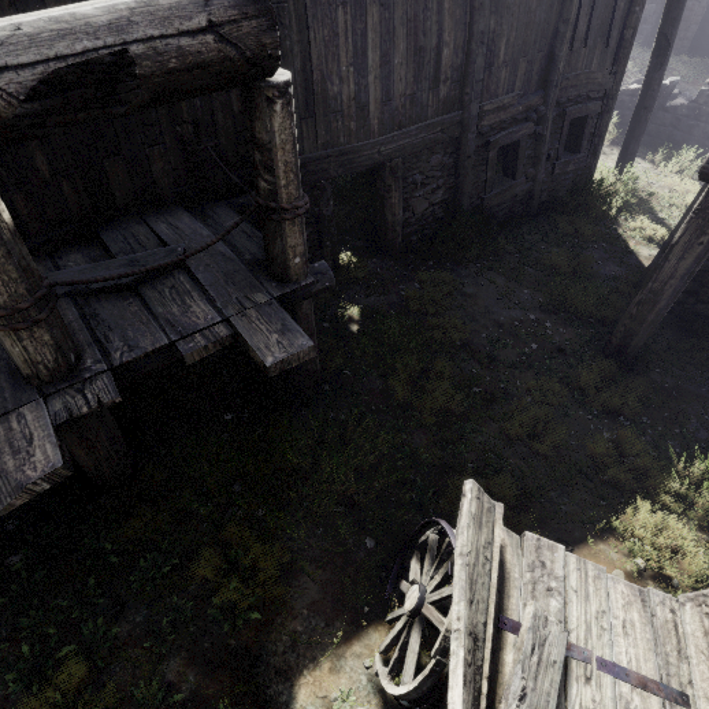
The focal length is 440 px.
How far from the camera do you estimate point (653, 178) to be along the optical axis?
13.3 metres

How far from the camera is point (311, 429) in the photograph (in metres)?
5.31

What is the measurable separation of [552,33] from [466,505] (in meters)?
8.99

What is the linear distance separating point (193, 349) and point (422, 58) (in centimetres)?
578

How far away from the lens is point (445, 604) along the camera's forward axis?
3206mm

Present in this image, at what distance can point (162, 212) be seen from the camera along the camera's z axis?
17.4 feet

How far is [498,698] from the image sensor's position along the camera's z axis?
268cm

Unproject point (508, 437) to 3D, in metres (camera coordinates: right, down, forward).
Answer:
(1.94, 1.05, 5.56)

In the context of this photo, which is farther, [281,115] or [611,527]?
[611,527]

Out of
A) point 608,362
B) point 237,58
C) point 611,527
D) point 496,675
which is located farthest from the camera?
point 608,362

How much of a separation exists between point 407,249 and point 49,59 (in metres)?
6.78

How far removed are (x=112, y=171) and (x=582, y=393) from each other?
671cm

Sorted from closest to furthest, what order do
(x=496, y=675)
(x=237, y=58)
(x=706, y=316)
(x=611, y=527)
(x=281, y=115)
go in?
1. (x=496, y=675)
2. (x=237, y=58)
3. (x=281, y=115)
4. (x=611, y=527)
5. (x=706, y=316)

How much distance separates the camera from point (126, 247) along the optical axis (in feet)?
15.8

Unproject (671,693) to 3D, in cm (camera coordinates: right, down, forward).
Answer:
(204, 218, 285)

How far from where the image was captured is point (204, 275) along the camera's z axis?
448 centimetres

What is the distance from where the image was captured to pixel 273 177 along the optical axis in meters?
3.77

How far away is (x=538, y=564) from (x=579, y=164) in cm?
1063

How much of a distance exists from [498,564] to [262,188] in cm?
362

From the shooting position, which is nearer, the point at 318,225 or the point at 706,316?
the point at 318,225

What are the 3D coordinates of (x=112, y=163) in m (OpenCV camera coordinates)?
(-2.71, -2.14, 4.88)

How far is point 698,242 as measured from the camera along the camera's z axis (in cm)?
549

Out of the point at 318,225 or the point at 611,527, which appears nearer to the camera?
the point at 611,527
